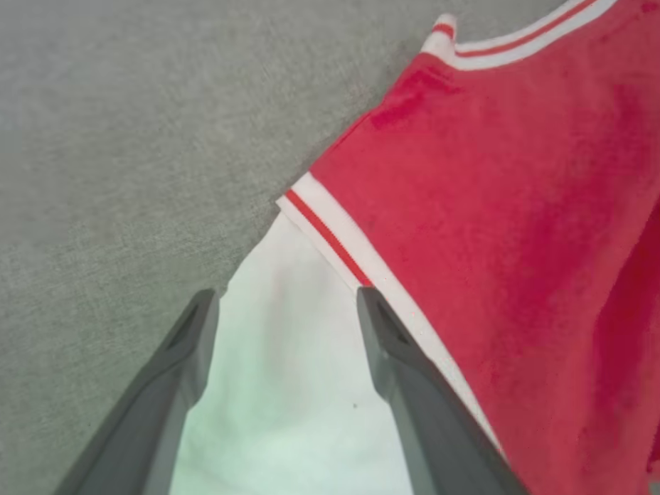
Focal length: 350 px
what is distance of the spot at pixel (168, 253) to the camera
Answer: 13.5 cm.
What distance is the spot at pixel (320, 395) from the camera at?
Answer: 12.8 cm.
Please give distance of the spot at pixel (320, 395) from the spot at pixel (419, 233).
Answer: 7.4 cm.
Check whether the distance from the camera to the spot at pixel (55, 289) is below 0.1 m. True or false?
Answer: False.
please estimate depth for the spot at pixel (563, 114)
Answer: 16.3 cm.
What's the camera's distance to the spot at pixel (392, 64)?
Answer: 16.7 cm.
